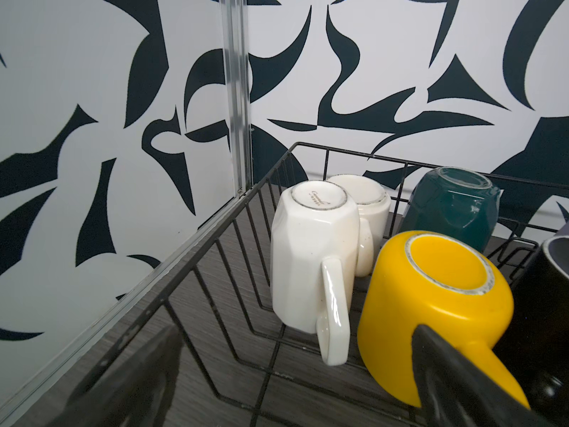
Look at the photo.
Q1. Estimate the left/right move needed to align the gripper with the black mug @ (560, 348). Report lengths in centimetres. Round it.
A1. 17 centimeters right

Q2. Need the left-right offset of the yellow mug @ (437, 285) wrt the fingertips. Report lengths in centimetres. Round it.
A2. 8 centimeters right

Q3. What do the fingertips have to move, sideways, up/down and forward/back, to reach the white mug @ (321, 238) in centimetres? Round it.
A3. 2 centimeters right, 1 centimeter up, 6 centimeters forward

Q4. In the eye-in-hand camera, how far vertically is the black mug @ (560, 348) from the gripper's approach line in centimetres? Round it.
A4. 5 centimeters down

